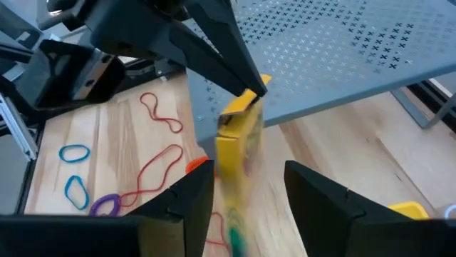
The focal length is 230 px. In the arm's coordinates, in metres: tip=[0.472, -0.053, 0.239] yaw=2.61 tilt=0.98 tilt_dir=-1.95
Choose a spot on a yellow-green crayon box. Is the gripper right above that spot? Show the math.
Yellow-green crayon box: at (238, 139)
Where the gripper would land: (250, 169)
Gap right in the image ≈ -0.002 m
Gap up in the image ≈ 0.003 m
Image right, in the arm's axes = (cos(yaw), sin(yaw)) = (cos(2.61), sin(2.61)) = (-0.862, 0.507)
Image up, in the arm's axes = (-sin(yaw), cos(yaw)) = (-0.507, -0.862)
Move = gap right × image right + gap up × image up = -0.002 × (-0.862, 0.507) + 0.003 × (-0.507, -0.862) = (0.000, -0.004) m
Goal = tip + move = (0.472, -0.053) + (0.000, -0.004) = (0.472, -0.057) m
Distance to move = √(0.000² + (-0.004)²) = 0.004 m
Lined up (within 0.02 m)? 0.004 < 0.02, so yes
